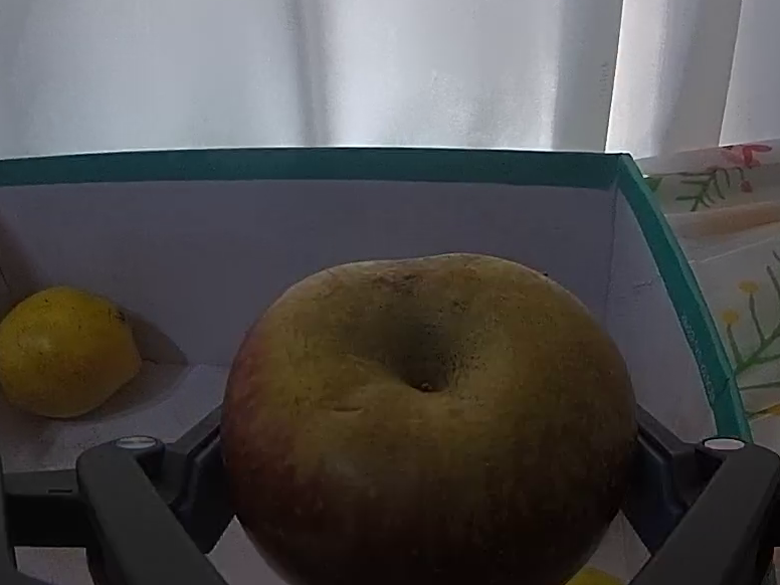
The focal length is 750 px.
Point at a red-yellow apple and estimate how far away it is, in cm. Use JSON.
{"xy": [429, 423], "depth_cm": 9.5}
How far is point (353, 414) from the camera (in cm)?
9.7
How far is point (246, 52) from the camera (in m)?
0.378
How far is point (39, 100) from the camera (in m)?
0.360
